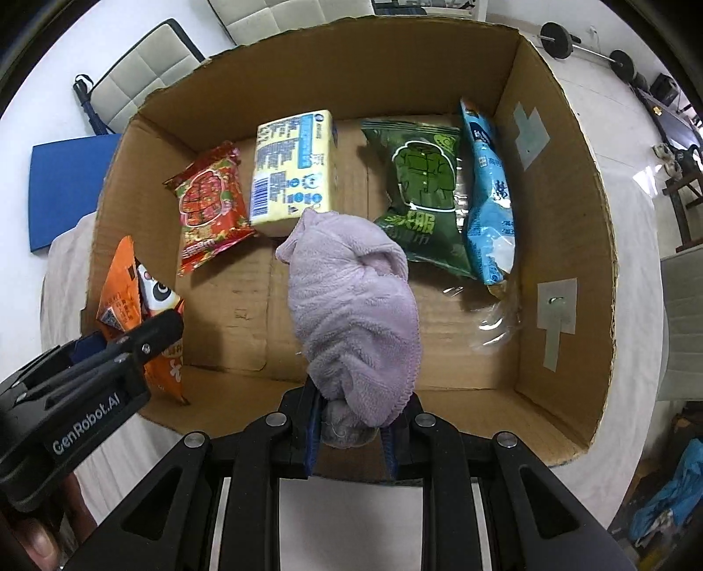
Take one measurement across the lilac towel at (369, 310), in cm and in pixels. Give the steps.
Real size ≈ 3.8 cm
Edges: (295, 329), (414, 300)
Size in pixels = √((414 - 295)² + (329 - 300)²) = 122 px
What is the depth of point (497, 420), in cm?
12.8
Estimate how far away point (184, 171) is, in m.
0.211
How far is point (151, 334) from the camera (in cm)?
10.7
